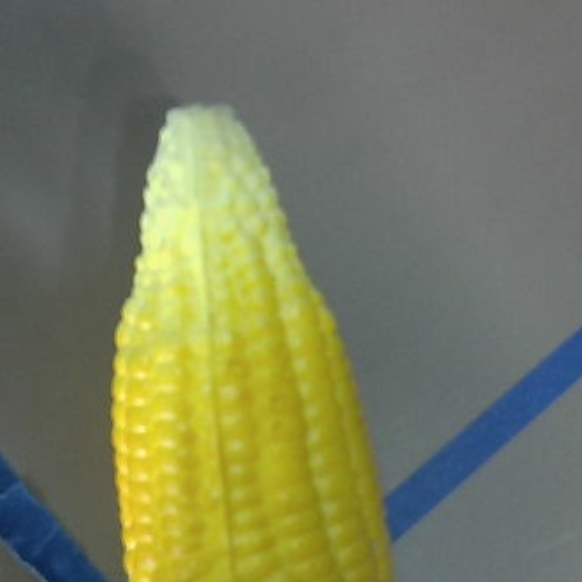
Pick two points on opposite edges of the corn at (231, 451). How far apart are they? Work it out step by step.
Real size ≈ 4.2 cm
Endpoints: (114, 462), (368, 439)
Apparent size = √((368 − 114)² + (462 − 439)²) = 255 px
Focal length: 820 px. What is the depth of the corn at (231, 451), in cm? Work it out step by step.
Depth = focal length × real size / apparent size = 820 × 4.2 / 255 = 13.5 cm
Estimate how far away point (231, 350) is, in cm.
12.5
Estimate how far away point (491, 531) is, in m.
0.186
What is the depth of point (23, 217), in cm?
14.9
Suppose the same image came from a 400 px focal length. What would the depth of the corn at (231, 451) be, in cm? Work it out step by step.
Depth = focal length × real size / apparent size = 400 × 4.2 / 255 = 6.6 cm
